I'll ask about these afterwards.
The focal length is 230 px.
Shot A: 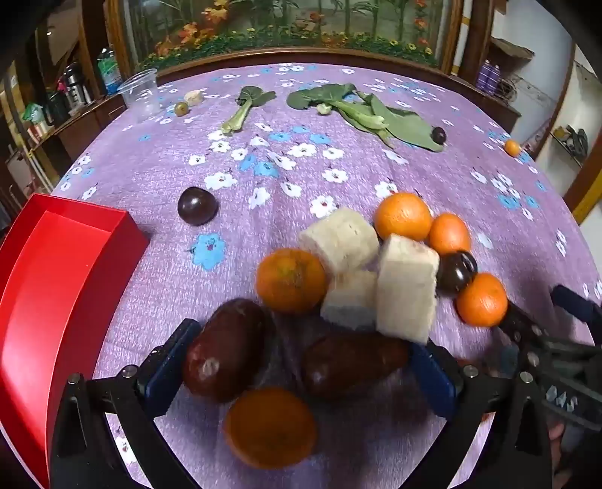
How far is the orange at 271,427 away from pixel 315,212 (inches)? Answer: 5 inches.
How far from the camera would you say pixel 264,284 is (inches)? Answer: 4 inches.
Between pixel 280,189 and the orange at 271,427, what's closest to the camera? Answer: The orange at 271,427.
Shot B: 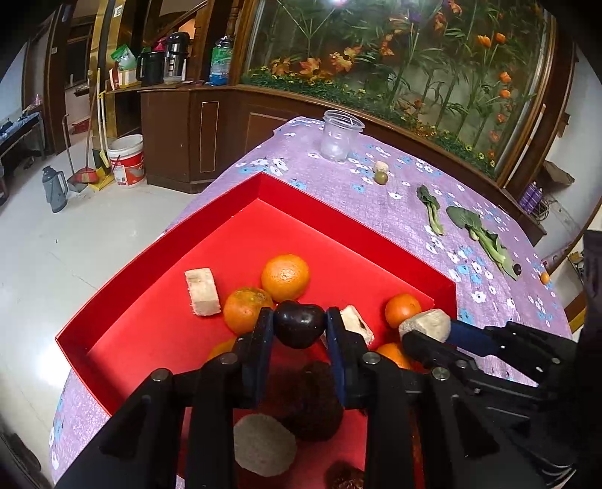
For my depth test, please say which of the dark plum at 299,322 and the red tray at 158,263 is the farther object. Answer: The red tray.
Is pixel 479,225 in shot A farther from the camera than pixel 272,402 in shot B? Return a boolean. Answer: True
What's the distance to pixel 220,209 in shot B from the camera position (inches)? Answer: 8 inches.
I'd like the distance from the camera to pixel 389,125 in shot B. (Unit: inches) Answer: 41 inches.
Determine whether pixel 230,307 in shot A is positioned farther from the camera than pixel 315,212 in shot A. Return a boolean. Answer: False
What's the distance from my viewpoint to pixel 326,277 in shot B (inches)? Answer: 8 inches.
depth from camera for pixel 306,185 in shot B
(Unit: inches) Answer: 13 inches.
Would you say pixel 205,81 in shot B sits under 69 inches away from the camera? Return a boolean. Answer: True
